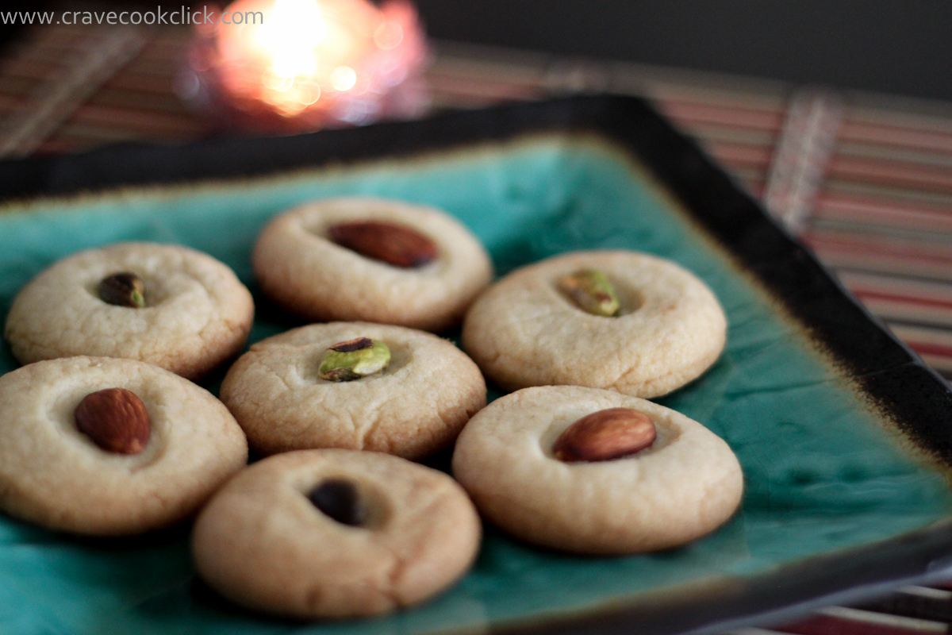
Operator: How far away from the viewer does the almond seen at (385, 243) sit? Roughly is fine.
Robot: 0.31 metres
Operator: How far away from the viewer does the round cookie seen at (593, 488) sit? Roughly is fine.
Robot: 0.23 metres
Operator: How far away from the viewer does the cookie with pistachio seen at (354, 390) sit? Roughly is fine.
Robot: 0.26 metres
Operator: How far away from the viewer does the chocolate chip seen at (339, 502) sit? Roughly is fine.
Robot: 0.23 metres
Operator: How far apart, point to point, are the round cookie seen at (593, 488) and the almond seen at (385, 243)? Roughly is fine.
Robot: 0.10 metres
